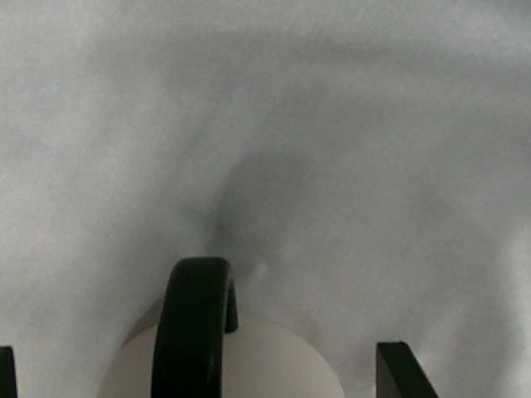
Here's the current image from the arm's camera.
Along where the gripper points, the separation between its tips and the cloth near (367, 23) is 0.027 m.
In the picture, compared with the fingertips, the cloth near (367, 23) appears higher.
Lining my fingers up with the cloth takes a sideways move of 0.049 m to the right.
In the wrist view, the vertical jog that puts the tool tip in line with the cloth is 0.088 m up.
